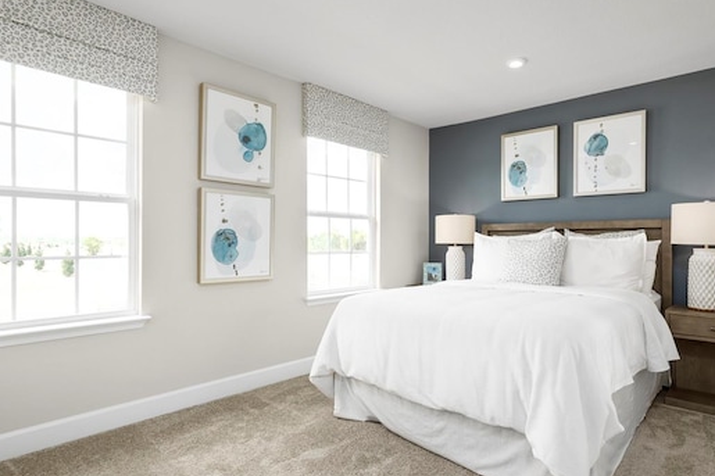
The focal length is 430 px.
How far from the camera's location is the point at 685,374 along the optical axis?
299 cm

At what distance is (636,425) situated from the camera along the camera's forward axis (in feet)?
8.31

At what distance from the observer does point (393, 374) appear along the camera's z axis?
2.34 m

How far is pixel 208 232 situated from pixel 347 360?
54.5 inches

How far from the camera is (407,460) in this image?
7.24 ft

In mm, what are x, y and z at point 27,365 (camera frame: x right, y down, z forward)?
(-1772, 689, 2412)

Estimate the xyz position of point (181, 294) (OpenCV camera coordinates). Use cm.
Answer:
(-121, 39, 305)

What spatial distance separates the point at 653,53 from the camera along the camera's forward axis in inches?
117

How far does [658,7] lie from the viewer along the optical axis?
7.88ft

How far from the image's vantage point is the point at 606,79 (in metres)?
3.49

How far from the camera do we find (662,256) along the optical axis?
3369mm

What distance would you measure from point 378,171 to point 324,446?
2.86 m

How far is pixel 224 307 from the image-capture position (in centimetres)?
328

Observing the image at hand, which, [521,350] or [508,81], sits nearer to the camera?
[521,350]

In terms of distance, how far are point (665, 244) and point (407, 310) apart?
241 centimetres

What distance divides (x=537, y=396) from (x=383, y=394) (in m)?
1.02

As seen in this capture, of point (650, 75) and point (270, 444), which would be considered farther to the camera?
point (650, 75)

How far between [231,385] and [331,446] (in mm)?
1184

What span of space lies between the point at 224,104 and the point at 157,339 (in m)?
1.71

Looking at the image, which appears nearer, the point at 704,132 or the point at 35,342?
the point at 35,342

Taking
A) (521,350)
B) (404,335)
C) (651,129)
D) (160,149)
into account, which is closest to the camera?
(521,350)

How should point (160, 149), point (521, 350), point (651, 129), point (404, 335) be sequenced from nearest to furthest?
point (521, 350), point (404, 335), point (160, 149), point (651, 129)

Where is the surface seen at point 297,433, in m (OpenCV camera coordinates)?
(-0.35, 1.15, 2.56)
